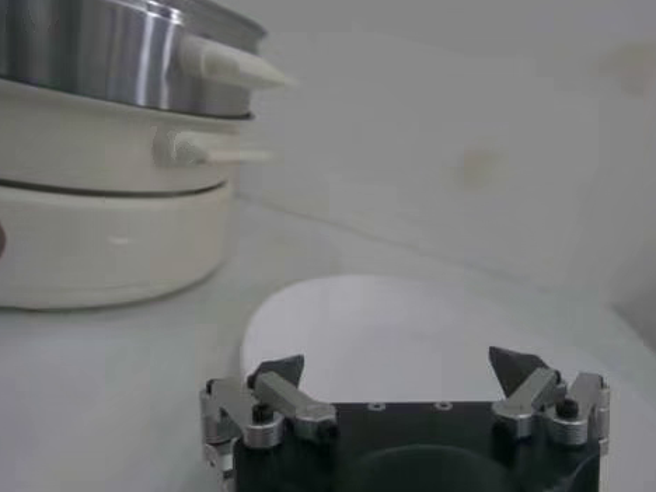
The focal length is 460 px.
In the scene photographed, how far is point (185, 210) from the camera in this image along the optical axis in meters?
0.36

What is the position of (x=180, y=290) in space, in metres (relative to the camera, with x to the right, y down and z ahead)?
(-0.124, 0.038, 0.407)

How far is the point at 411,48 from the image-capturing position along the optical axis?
24.24 inches

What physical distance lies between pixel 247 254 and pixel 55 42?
0.894ft

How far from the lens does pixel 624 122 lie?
22.68 inches

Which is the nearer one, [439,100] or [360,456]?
[360,456]

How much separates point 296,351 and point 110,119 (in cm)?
19.2

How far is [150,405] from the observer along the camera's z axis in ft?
0.90

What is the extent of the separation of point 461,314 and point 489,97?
1.060 feet

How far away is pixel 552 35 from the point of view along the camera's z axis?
1.879 feet

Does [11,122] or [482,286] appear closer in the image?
[11,122]

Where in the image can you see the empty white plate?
(388, 324)

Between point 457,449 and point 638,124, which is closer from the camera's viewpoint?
point 457,449

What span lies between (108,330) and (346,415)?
0.763ft

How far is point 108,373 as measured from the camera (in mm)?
292

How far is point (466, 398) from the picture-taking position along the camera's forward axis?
335 mm

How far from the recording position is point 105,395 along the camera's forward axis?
27.4 centimetres

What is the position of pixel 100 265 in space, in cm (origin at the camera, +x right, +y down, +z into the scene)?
(-15.4, 1.4, 33.2)
